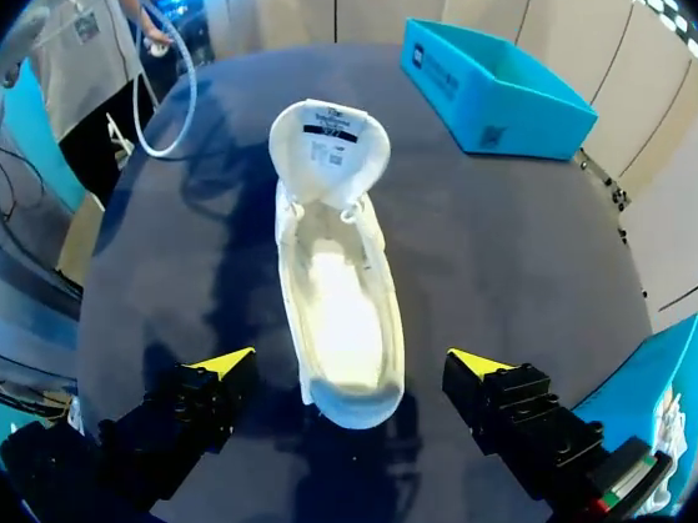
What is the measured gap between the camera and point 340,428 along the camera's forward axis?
0.686 feet

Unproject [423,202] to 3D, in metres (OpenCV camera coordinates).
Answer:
(0.095, -0.075, 0.321)

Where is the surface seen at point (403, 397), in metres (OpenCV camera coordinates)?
(0.052, 0.129, 0.223)

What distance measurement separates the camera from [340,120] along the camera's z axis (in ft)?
0.471

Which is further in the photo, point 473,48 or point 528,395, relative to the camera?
point 473,48

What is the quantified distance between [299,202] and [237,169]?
0.222 meters

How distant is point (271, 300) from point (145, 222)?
251 millimetres

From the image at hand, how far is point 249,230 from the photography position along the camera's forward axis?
30.0 centimetres

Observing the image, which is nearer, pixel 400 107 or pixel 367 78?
pixel 400 107

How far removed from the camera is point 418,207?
12.48 inches

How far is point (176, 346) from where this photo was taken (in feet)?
0.774

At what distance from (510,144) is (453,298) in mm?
297

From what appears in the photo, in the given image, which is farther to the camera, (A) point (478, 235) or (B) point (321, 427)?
(A) point (478, 235)

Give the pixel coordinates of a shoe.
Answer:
(341, 290)

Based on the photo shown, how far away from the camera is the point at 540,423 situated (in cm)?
4.8

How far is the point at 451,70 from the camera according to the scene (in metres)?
0.329

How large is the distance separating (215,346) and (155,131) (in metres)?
0.511

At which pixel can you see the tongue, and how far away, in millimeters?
(329,139), 159 millimeters

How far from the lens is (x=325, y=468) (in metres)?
0.191
